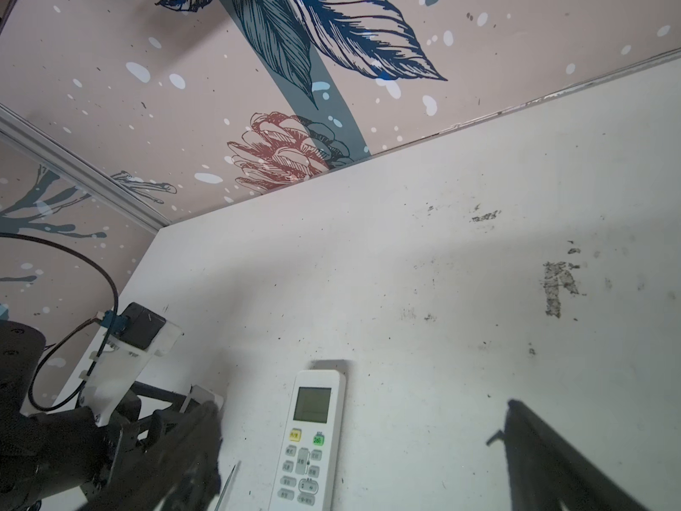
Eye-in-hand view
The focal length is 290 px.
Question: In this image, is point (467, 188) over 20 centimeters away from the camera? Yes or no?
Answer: Yes.

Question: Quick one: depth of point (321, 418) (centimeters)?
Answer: The depth is 25 centimeters.

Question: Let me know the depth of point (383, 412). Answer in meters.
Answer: It's 0.24 meters away.

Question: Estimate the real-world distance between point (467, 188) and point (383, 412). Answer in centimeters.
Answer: Roughly 23 centimeters.

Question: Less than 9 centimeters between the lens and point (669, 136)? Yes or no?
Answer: No.

